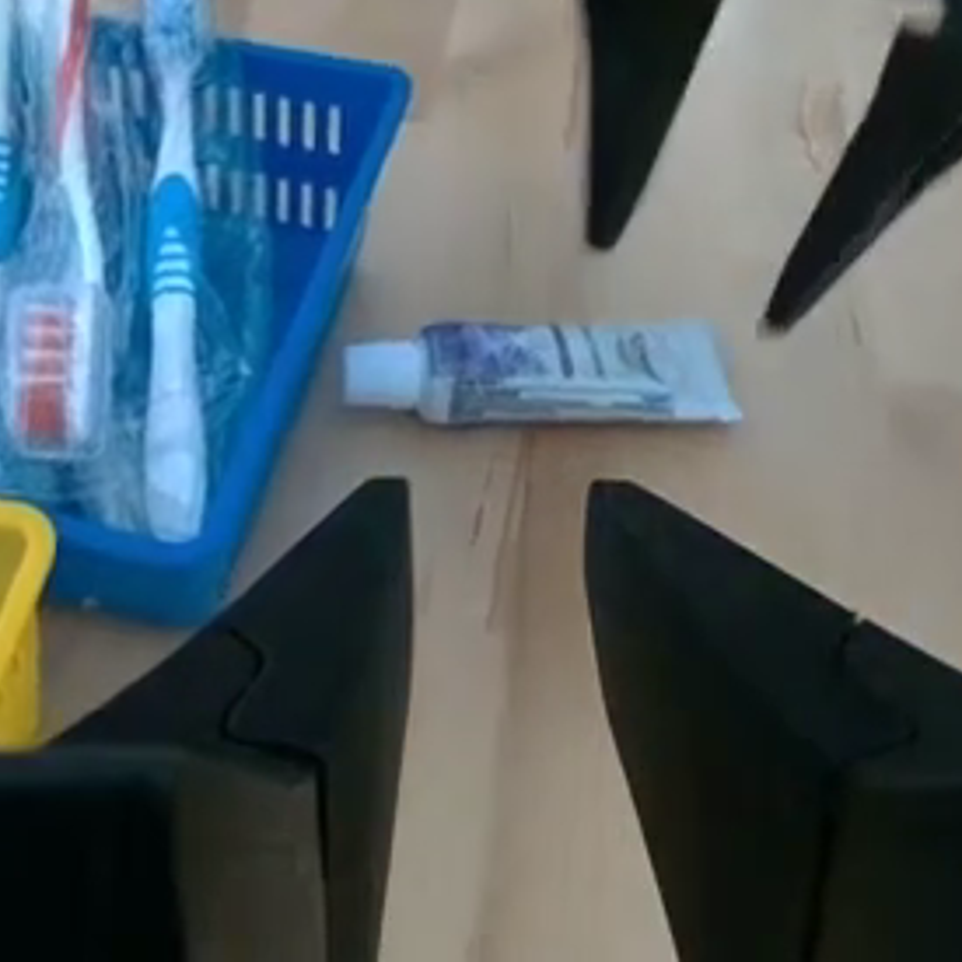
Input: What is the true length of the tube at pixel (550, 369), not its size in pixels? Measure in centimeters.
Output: about 10.1 centimeters
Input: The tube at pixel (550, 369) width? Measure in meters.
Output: about 0.025 meters
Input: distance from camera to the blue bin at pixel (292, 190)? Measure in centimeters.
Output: about 32.1 centimeters
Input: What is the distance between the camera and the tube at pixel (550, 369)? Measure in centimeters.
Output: about 28.0 centimeters
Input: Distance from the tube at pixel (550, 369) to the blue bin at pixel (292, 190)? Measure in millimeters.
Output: about 94 millimeters
